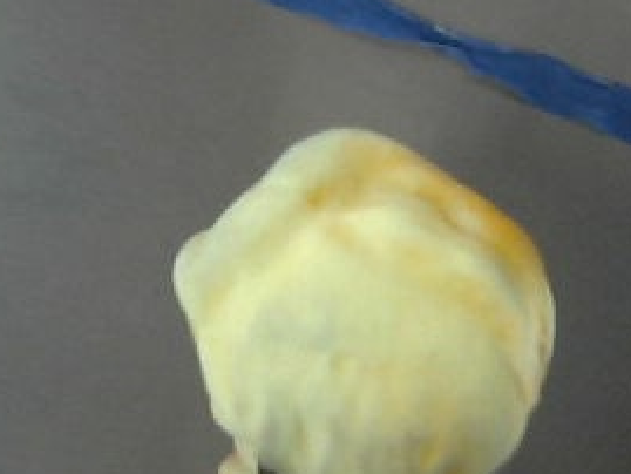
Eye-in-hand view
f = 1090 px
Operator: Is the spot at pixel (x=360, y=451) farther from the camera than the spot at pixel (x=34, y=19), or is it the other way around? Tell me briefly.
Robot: The spot at pixel (x=34, y=19) is deeper.
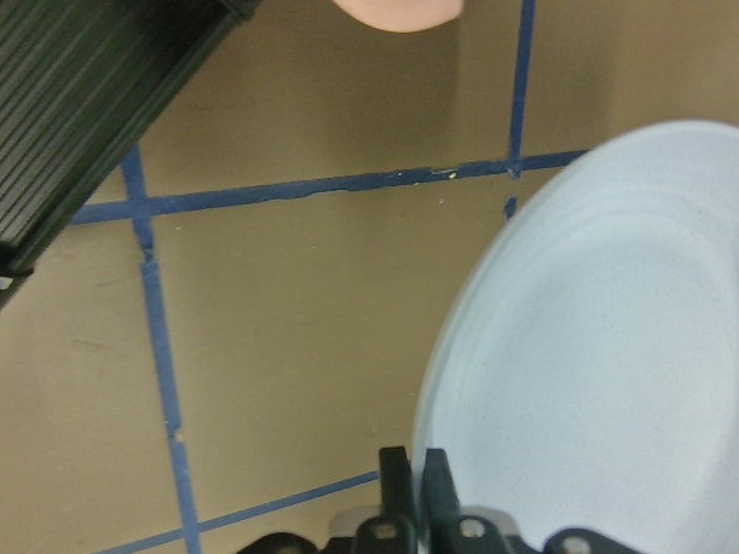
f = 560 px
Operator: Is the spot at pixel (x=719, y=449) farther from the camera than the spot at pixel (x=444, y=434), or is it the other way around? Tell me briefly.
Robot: The spot at pixel (x=719, y=449) is deeper.
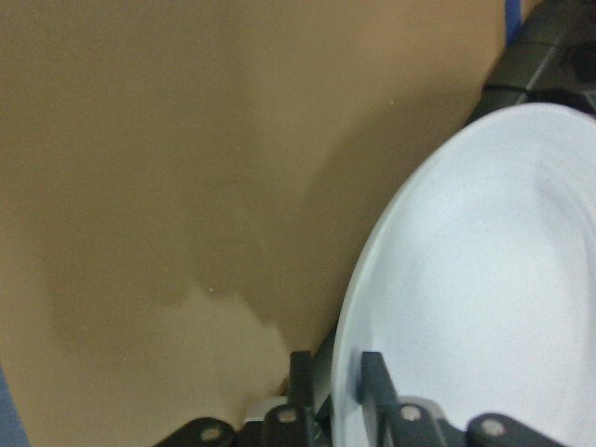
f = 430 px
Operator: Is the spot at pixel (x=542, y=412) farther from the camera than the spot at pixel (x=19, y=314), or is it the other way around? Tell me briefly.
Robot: The spot at pixel (x=542, y=412) is deeper.
